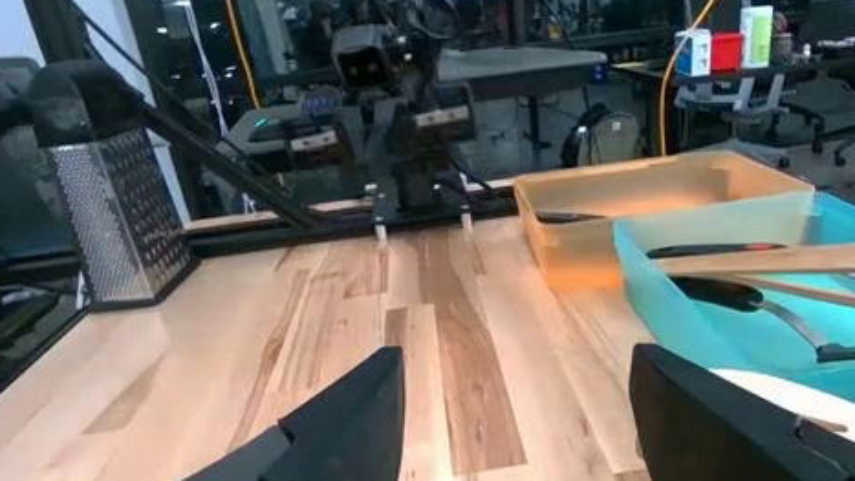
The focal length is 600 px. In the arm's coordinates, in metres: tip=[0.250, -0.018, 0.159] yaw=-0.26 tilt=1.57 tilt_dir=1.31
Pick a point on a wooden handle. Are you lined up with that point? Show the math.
Wooden handle: pixel (815, 258)
Where the gripper would land if lowered straight down: below the picture
Error right in the picture ≈ 0.185 m
Error up in the picture ≈ 0.239 m
Picture right, in the arm's axes = (cos(yaw), sin(yaw)) = (cos(-0.26), sin(-0.26)) = (0.966, -0.257)
Picture up, in the arm's axes = (-sin(yaw), cos(yaw)) = (0.257, 0.966)
Move = error right × picture right + error up × picture up = 0.185 × (0.966, -0.257) + 0.239 × (0.257, 0.966) = (0.240, 0.183) m
Goal = tip + move = (0.250, -0.018) + (0.240, 0.183) = (0.490, 0.165) m
Length of the move = √(0.240² + 0.183²) = 0.302 m
Lined up (within 0.02 m)? 0.302 ≥ 0.02, so no
